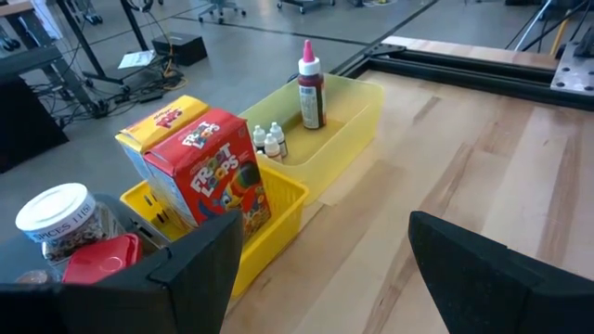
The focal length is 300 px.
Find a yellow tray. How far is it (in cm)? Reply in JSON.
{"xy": [288, 193], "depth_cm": 28.3}
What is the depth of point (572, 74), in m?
0.424
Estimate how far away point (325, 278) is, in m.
0.261
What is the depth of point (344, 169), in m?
0.365
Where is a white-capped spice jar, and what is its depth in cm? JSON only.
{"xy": [65, 221], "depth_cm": 19.7}
